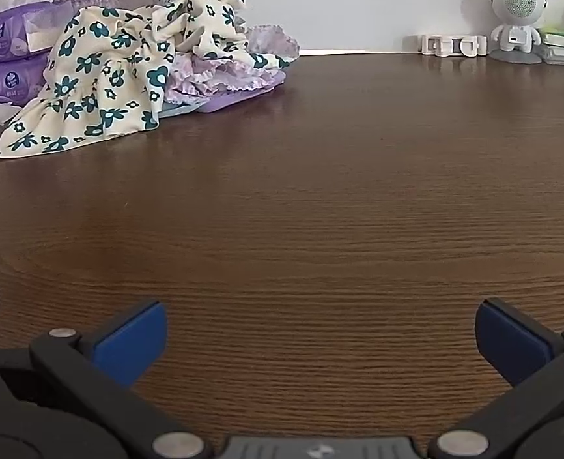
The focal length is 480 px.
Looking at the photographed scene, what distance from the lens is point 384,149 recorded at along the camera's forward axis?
0.362m

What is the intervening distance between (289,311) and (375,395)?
60 mm

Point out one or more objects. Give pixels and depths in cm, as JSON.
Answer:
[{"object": "clothes", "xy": [114, 69], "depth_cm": 49.2}]

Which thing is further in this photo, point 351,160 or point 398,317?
point 351,160

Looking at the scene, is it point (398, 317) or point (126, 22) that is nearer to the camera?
point (398, 317)

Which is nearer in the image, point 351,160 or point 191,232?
point 191,232

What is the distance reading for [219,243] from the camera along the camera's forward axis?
264 mm

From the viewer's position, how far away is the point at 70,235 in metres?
0.286

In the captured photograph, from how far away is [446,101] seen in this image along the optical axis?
0.461 m

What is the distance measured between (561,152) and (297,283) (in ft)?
0.810

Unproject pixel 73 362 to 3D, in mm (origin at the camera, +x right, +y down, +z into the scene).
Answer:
(-37, 24, 78)

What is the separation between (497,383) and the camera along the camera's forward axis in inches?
6.27

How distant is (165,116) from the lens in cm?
48.7

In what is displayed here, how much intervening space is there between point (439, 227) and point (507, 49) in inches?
20.67

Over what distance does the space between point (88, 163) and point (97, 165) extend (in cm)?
1.2

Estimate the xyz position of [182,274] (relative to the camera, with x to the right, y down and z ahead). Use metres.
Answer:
(-0.050, 0.023, 0.242)

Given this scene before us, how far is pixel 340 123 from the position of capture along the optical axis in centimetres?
42.6

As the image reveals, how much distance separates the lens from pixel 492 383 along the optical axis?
0.159m
